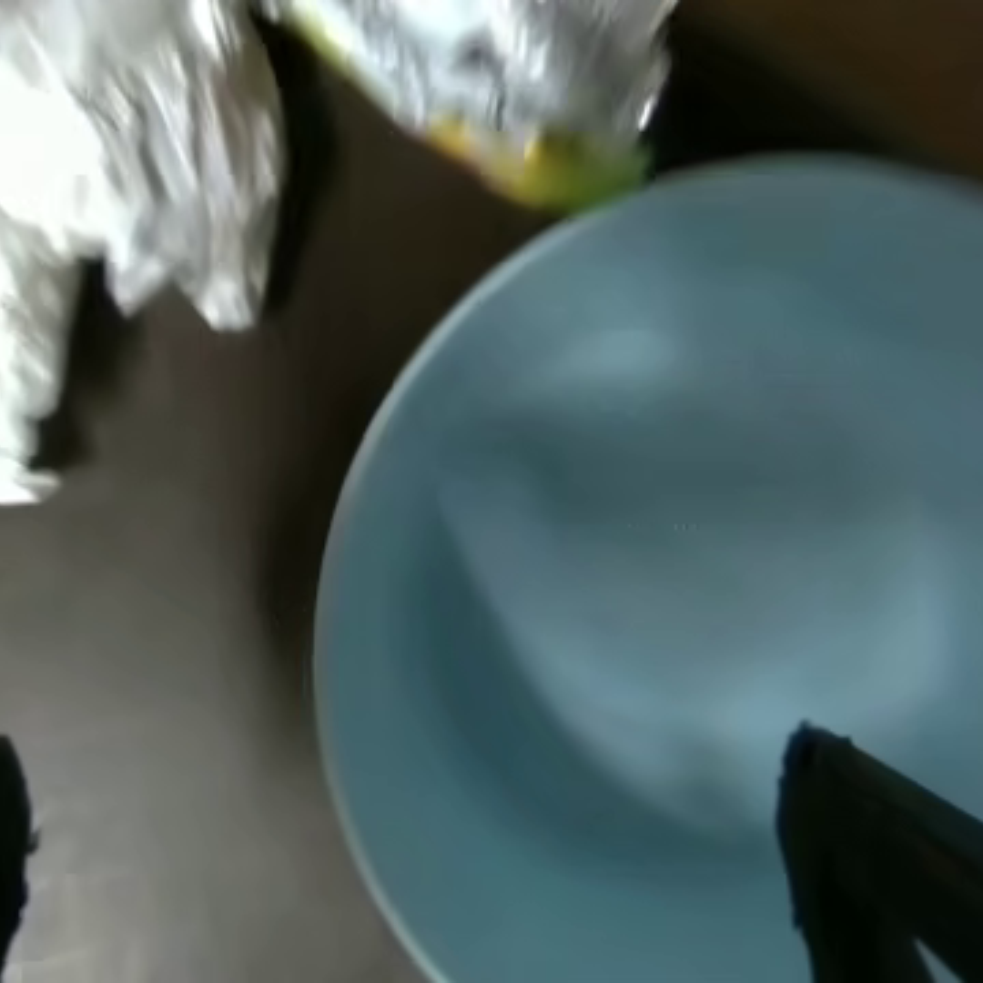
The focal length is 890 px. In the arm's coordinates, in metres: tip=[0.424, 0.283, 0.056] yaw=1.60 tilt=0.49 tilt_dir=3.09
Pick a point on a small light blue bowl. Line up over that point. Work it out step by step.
Small light blue bowl: at (804, 468)
Where the gripper would land: (376, 757)
Error right in the image ~ 0.075 m
Error up in the image ~ 0.042 m
Image right, in the arm's axes = (cos(yaw), sin(yaw)) = (cos(1.60), sin(1.60)) = (-0.029, 1.000)
Image up, in the arm's axes = (-sin(yaw), cos(yaw)) = (-1.000, -0.029)
Move = error right * image right + error up * image up = 0.075 * (-0.029, 1.000) + 0.042 * (-1.000, -0.029) = (-0.044, 0.074) m
Target = tip + move = (0.424, 0.283) + (-0.044, 0.074) = (0.380, 0.357) m
Distance to move = sqrt((-0.044)**2 + 0.074**2) = 0.086 m
Lined up to begin with (within 0.02 m)? 0.086 >= 0.02, so no
